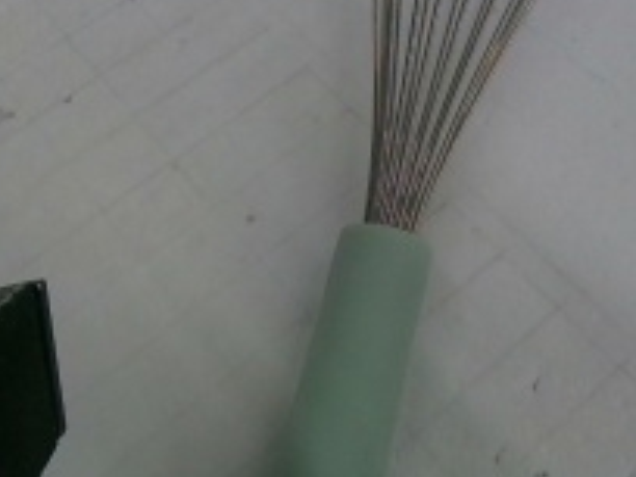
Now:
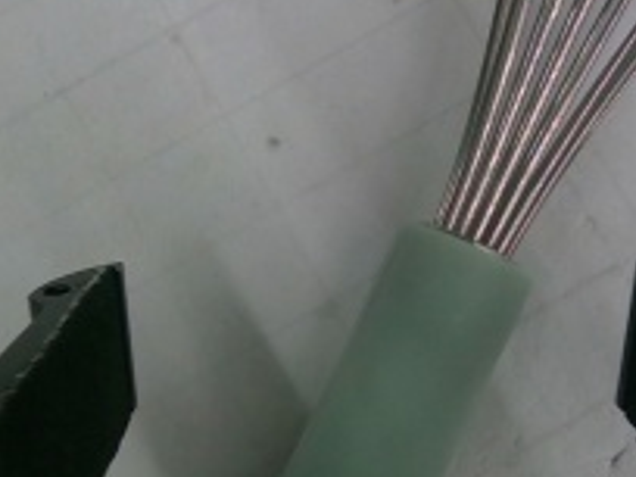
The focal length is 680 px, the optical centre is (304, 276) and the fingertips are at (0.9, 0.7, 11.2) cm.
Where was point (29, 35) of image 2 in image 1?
[77, 181]
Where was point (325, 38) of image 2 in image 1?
[275, 150]
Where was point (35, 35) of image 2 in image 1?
[81, 180]
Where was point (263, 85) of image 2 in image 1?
[238, 185]
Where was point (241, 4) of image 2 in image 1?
[216, 139]
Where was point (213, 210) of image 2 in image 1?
[214, 269]
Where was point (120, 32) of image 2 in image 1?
[138, 169]
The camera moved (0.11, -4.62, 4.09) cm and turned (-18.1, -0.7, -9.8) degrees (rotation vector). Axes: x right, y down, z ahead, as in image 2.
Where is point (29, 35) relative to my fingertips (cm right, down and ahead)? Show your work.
Same point in image 1: (77, 181)
Lens distortion: small
Without the rotation = (77, 181) rotated by (18.1, 0.7, 9.8) degrees = (103, -97)
Parallax in y = -97 − 35 = -132 px
Pixels from centre = -97 − 276 = -373 px
Depth = (focal length × move down − pixels from centre × move ahead) / parallax = (680 × (-4.62) − (-373) × 4.09) / (-132) = (-3141.6 − (-1525.57)) / (-132) = -1616.03 / (-132) = 12.2 cm
Right of the camera = (x − centre x) × depth / focal length = (29 − 304) × 12.2 / 680 = -4.9 cm
Down from the camera = (y − centre y) × depth / focal length = (35 − 276) × 12.2 / 680 = -4.3 cm
From the fingertips = (right, down, depth) − fingertips = (-4.9, -4.3, 12.2) − (0.9, 0.7, 11.2) = (-5.8, -5.0, 1.0) cm
If I closed now, would that point be between the fingertips? no
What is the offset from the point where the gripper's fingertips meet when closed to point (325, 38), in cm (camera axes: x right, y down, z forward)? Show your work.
Same point in image 1: (275, 150)
Lens distortion: small
Without the rotation = (275, 150) rotated by (18.1, 0.7, 9.8) degrees = (325, -96)
Parallax in y = -96 − 38 = -134 px
Pixels from centre = -96 − 276 = -372 px
Depth = (focal length × move down − pixels from centre × move ahead) / parallax = (680 × (-4.62) − (-372) × 4.09) / (-134) = (-3141.6 − (-1521.48)) / (-134) = -1620.12 / (-134) = 12.1 cm
Right of the camera = (x − centre x) × depth / focal length = (325 − 304) × 12.1 / 680 = 0.4 cm
Down from the camera = (y − centre y) × depth / focal length = (38 − 276) × 12.1 / 680 = -4.2 cm
From the fingertips = (right, down, depth) − fingertips = (0.4, -4.2, 12.1) − (0.9, 0.7, 11.2) = (-0.5, -4.9, 0.9) cm
If I closed now, would that point be between the fingertips? no
